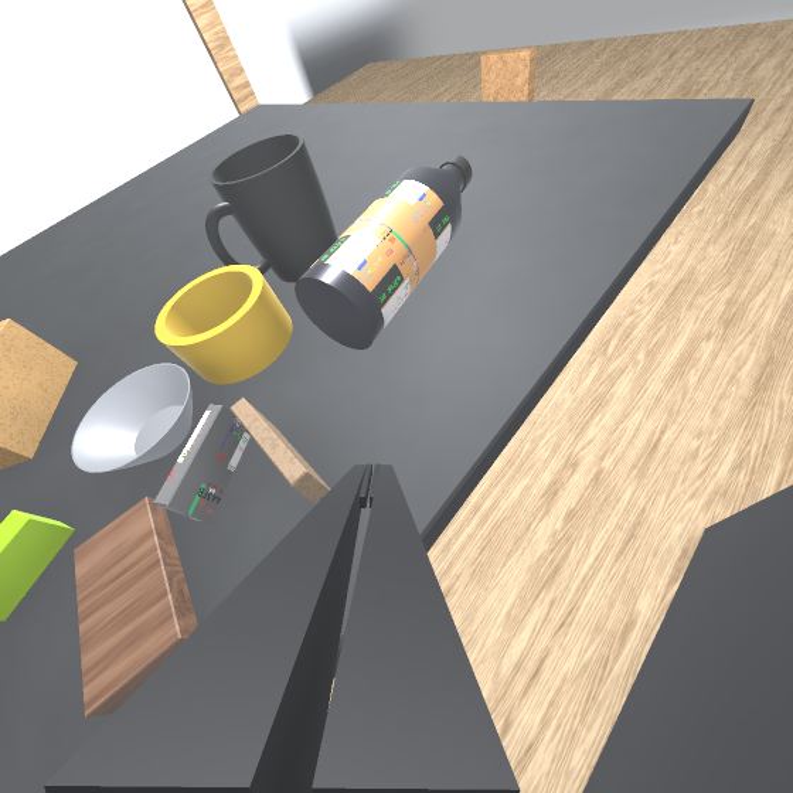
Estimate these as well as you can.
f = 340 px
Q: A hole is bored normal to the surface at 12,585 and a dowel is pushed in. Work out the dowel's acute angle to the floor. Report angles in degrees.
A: about 0 deg
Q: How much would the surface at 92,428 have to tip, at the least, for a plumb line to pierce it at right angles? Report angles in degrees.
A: about 57 deg
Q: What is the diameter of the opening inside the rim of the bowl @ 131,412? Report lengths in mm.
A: about 89 mm
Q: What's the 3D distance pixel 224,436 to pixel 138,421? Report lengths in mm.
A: about 111 mm
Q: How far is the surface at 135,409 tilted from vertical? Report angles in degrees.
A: about 38 deg
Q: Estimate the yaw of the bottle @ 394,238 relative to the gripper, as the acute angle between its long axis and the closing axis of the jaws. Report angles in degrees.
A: about 58 deg
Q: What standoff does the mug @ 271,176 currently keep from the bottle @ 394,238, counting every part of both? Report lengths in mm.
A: about 49 mm
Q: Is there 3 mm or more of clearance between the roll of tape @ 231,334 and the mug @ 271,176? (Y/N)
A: Y
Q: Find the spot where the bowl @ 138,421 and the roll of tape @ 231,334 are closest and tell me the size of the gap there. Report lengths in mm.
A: about 6 mm
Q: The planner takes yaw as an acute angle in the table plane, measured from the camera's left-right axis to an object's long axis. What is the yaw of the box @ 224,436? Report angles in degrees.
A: about 78 deg
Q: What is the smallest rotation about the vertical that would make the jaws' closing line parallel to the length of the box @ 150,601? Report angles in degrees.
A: about 52 deg
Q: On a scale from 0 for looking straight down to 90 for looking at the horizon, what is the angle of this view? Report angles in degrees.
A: about 37 deg
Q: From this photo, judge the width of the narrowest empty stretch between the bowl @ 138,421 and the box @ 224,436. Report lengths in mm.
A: about 26 mm
